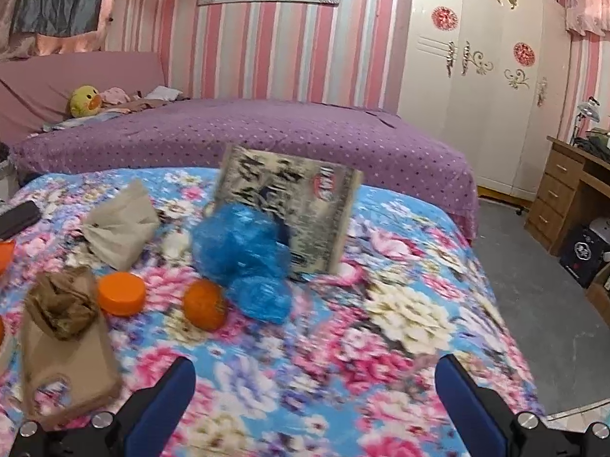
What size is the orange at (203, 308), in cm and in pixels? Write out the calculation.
True span ≈ 3.2 cm
Edges: (194, 327), (216, 284)
Span in the image = √((216 − 194)² + (327 − 284)²) = 48 px
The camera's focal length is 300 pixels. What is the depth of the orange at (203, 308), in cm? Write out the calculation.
Distance = focal length × true span / span in the image = 300 × 3.2 / 48 = 20.0 cm
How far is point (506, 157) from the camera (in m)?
2.06
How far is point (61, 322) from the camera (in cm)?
14.1
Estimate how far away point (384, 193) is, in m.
0.39
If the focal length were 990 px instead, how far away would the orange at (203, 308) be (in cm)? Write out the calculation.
Distance = focal length × true span / span in the image = 990 × 3.2 / 48 = 66.0 cm
